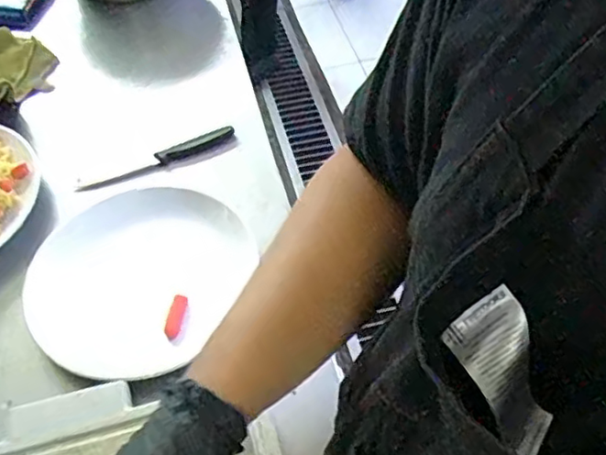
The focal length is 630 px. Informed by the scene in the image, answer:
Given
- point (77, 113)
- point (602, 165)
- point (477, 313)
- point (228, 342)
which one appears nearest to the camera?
point (477, 313)

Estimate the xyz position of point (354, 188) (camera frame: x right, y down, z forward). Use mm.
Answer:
(33, -25, 399)

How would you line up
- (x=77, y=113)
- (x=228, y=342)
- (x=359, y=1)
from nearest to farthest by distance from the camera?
(x=228, y=342), (x=77, y=113), (x=359, y=1)

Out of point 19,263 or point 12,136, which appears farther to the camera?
point 12,136

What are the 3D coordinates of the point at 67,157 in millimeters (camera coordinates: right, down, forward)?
(-308, -92, 823)

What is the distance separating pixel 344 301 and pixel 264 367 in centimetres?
6.2

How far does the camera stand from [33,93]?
85.5 centimetres

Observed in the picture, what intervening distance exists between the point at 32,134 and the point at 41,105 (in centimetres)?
5.3

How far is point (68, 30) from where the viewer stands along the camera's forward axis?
104.1 centimetres

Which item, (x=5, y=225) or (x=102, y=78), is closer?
(x=5, y=225)

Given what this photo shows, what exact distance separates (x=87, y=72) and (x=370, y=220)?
0.655 m

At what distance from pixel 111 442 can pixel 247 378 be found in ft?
0.783

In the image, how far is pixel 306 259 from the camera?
0.380 meters

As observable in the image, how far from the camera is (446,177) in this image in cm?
33.9

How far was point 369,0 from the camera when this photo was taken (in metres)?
2.546

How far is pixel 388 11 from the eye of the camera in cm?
255.0

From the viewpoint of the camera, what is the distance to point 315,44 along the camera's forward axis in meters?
2.380

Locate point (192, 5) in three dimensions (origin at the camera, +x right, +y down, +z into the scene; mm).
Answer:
(-179, -360, 1024)

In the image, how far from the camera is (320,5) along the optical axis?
2.427 meters

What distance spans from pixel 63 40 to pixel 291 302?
33.73 inches

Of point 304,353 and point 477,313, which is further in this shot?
point 304,353

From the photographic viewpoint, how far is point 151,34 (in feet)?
3.212

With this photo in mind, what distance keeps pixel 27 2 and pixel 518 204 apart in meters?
0.955
